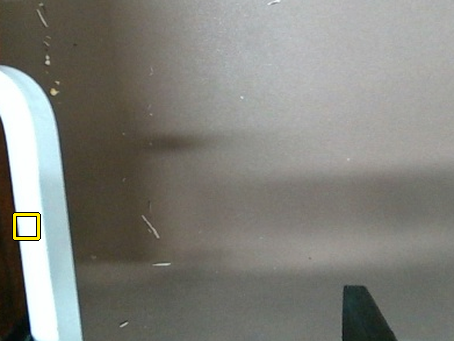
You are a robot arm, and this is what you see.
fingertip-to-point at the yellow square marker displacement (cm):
left by 4.4, up by 4.1, back by 4.7
